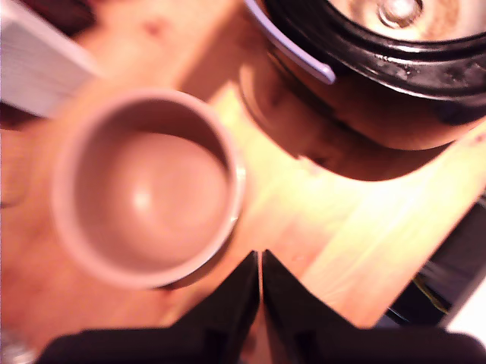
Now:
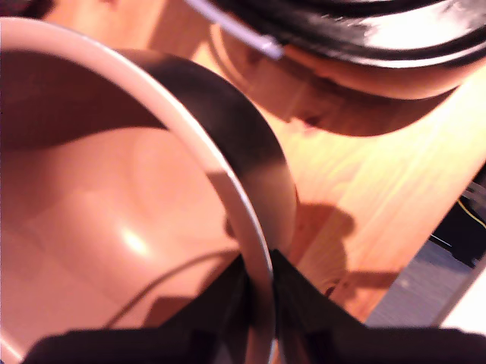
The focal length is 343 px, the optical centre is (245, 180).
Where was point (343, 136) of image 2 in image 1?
[344, 178]
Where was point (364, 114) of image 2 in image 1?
[364, 162]
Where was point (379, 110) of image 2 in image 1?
[377, 160]
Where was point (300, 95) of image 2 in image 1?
[311, 137]
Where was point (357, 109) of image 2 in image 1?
[358, 157]
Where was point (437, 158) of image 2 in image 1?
[423, 208]
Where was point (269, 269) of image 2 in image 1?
on the gripper
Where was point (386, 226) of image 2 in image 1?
[374, 264]
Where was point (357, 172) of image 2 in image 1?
[353, 211]
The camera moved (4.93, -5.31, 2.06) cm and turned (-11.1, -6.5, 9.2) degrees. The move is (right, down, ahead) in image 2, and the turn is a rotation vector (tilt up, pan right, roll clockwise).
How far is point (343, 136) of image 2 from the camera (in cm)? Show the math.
Same point in image 1: (344, 178)
Lens distortion: small
Without the rotation = (344, 178) rotated by (11.1, 6.5, -9.2) degrees = (384, 89)
Disparity in y = 89 - 136 = -47 px
Pixels from centre = 89 - 180 = -91 px
Depth = (focal length × move down - pixels from centre × move ahead) / disparity = (343 × (-5.31) - (-91) × 2.06) / (-47) = (-1821.33 - (-187.46)) / (-47) = -1633.87 / (-47) = 34.8 cm
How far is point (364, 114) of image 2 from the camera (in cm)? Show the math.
Same point in image 1: (364, 162)
Lens distortion: small
Without the rotation = (364, 162) rotated by (11.1, 6.5, -9.2) degrees = (404, 67)
Disparity in y = 67 - 114 = -47 px
Pixels from centre = 67 - 180 = -113 px
Depth = (focal length × move down - pixels from centre × move ahead) / disparity = (343 × (-5.31) - (-113) × 2.06) / (-47) = (-1821.33 - (-232.78)) / (-47) = -1588.55 / (-47) = 33.8 cm
